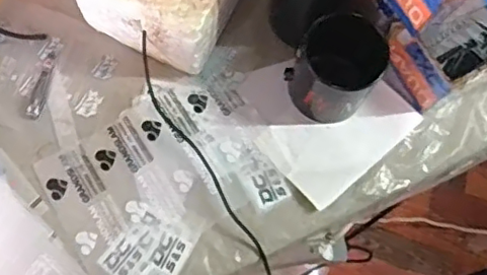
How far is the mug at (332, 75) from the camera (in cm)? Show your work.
Opposite edges: (370, 21), (300, 113)
Actual size ~ 11.4 cm
Size in the image = sqrt((370 - 300)**2 + (113 - 21)**2) = 116 px
Focal length ~ 590 px
Distance from the camera = focal length * actual size / size in the image = 590 * 11.4 / 116 = 58.0 cm
